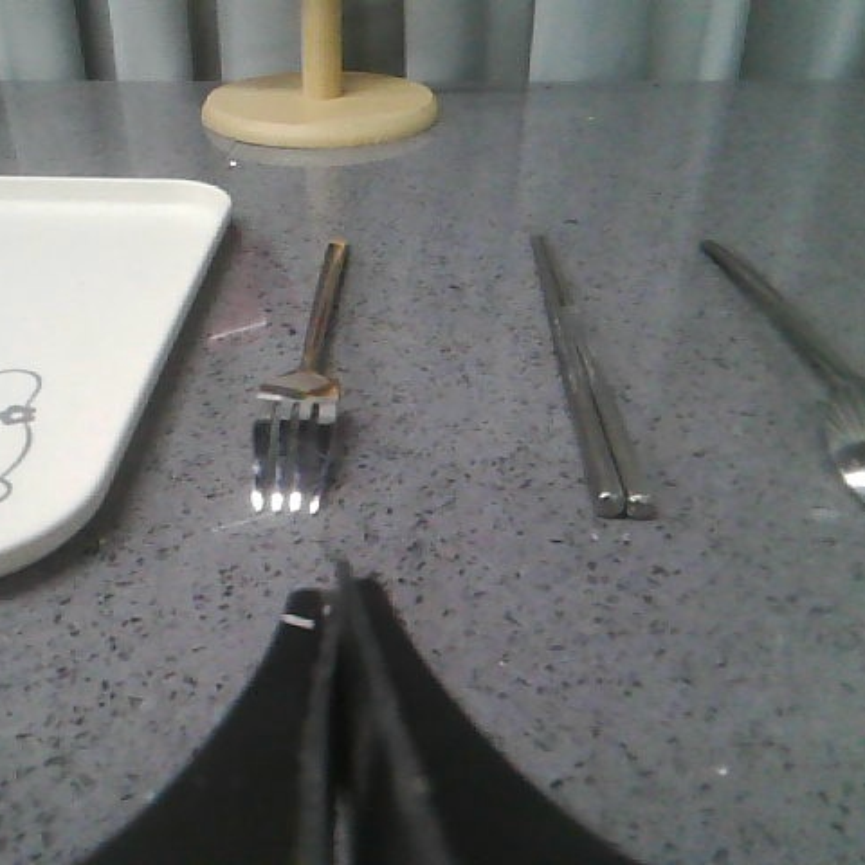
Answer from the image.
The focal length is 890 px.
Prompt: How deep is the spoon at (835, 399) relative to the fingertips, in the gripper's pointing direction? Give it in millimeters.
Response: Roughly 158 millimeters ahead of the tips.

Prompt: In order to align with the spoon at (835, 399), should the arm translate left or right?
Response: My answer: right.

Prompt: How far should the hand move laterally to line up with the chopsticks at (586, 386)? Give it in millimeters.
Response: Maybe 77 millimeters right.

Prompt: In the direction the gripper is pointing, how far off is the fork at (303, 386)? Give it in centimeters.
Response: Approx. 13.2 centimeters.

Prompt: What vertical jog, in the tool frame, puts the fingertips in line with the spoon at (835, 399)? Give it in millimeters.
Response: It's 20 millimeters down.

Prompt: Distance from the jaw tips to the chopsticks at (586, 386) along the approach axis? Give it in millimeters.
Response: Looks like 162 millimeters.

